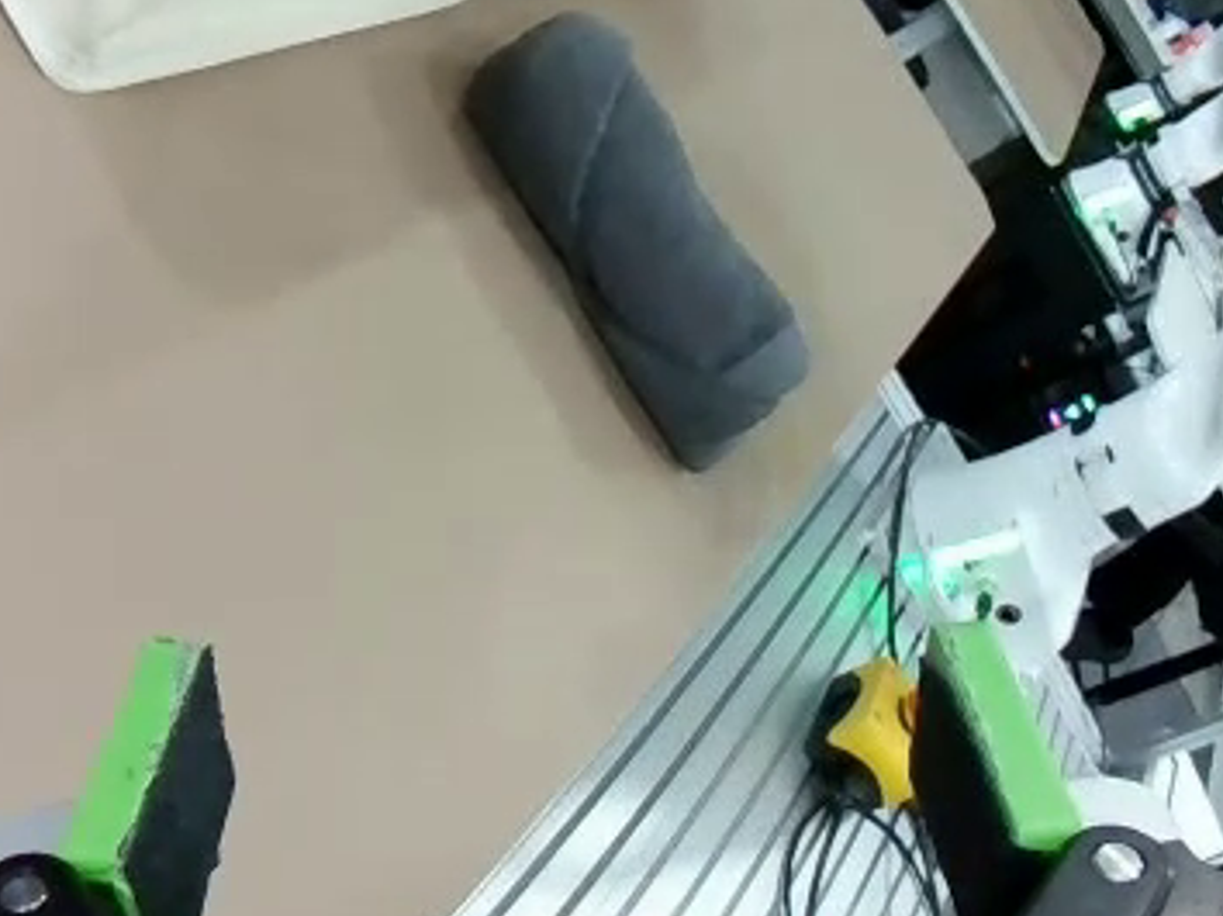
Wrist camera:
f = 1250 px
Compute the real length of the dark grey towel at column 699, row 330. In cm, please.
Probably 20.7 centimetres.
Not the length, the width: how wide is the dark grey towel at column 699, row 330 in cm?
I'd put it at 7.2 centimetres.
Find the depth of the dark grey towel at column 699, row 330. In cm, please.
56.2 centimetres, roughly.
